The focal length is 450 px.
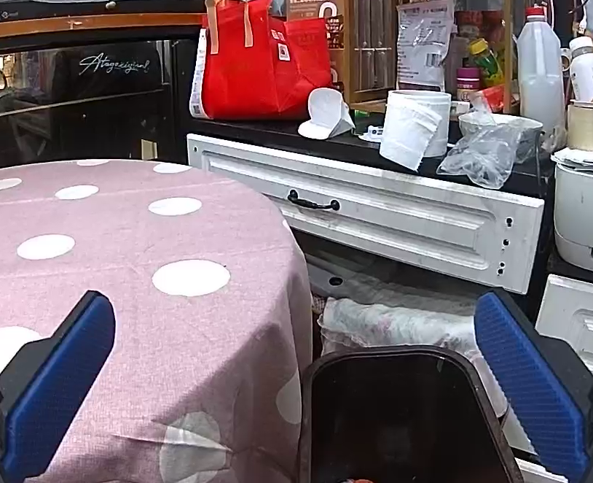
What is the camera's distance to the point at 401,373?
57.1 centimetres

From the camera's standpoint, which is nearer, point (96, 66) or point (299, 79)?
point (299, 79)

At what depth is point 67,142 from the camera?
1.408m

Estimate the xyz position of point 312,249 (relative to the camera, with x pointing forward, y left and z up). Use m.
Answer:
(1.064, -0.037, -0.018)

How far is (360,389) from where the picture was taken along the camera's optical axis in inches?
22.88

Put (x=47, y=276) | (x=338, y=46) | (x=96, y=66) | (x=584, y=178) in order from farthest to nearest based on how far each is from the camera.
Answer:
(x=96, y=66) → (x=338, y=46) → (x=584, y=178) → (x=47, y=276)

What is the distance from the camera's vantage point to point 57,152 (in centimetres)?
139.8

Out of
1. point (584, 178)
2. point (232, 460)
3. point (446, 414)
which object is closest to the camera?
point (232, 460)

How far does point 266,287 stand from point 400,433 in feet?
1.235

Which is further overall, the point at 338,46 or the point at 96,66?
the point at 96,66

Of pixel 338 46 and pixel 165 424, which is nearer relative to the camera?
pixel 165 424

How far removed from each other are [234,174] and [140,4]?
469 millimetres

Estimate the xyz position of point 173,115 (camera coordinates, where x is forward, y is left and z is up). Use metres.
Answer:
(1.579, 0.460, 0.458)

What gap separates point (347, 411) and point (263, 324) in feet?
1.038

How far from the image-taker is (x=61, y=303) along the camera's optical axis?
35.8cm

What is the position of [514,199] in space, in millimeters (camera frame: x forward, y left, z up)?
(572, -304, 50)

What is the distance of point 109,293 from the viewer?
0.377m

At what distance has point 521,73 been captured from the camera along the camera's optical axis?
0.669 meters

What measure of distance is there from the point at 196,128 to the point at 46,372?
38.91 inches

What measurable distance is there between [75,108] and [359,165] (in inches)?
44.57

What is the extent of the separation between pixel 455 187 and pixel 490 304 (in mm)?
556

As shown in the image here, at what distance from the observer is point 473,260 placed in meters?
0.645

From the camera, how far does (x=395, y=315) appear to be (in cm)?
76.7
